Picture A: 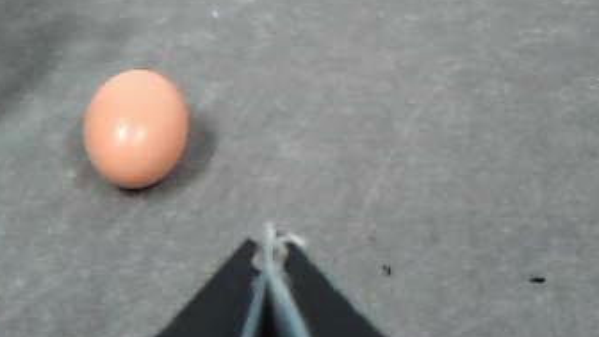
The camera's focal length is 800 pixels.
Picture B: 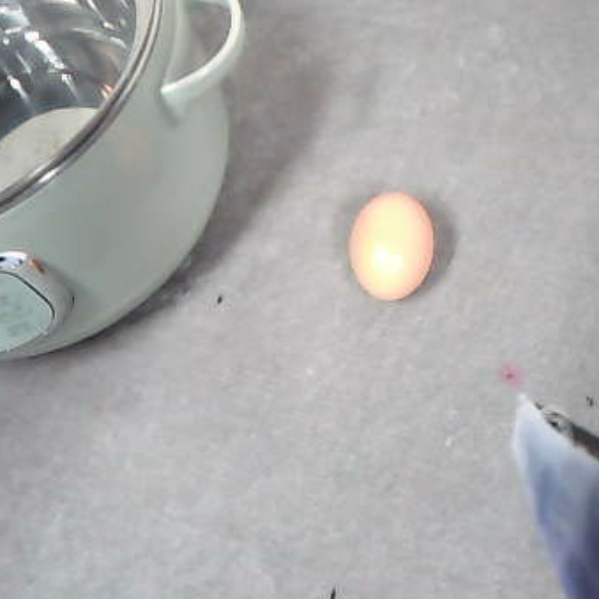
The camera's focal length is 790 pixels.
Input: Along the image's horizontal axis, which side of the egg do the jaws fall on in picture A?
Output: right
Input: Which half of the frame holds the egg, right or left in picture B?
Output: right
